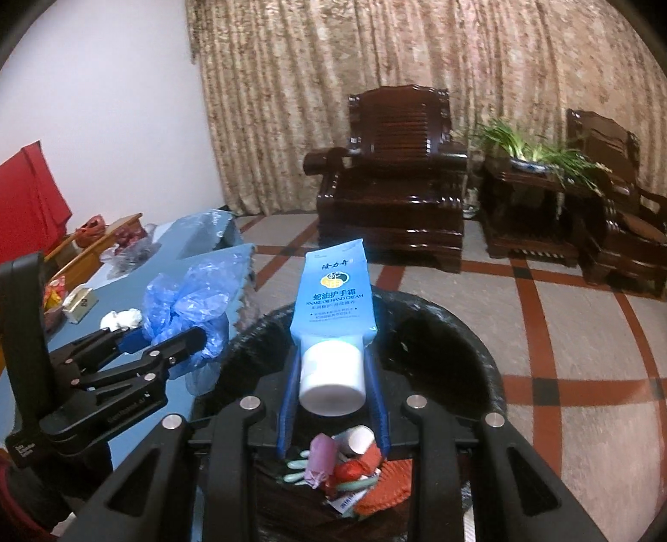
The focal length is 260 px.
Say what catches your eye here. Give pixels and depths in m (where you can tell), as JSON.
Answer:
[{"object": "blue hand cream tube", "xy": [332, 298], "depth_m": 0.149}, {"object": "tiled floor", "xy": [590, 336]}]

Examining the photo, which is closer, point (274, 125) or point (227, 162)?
point (274, 125)

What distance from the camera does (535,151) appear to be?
100.4cm

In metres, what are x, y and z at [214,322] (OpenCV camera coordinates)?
(-0.090, 0.038, 0.182)

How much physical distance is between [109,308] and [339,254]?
72.2 centimetres

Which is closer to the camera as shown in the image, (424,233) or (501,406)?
(501,406)

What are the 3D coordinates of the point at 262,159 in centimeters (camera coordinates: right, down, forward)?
(-65.8, -104.7, 226.1)

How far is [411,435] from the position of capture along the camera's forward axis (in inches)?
2.44

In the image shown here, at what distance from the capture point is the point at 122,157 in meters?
1.44

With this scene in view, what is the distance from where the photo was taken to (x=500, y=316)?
933 millimetres

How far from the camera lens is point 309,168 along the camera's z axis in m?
1.31

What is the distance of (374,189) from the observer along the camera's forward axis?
1.44 metres

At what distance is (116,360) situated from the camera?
0.34m

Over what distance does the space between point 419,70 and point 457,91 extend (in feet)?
0.99

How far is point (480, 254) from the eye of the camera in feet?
4.44

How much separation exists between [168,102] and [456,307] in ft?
9.06

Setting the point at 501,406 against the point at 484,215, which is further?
the point at 484,215

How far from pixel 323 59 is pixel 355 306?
220.6cm
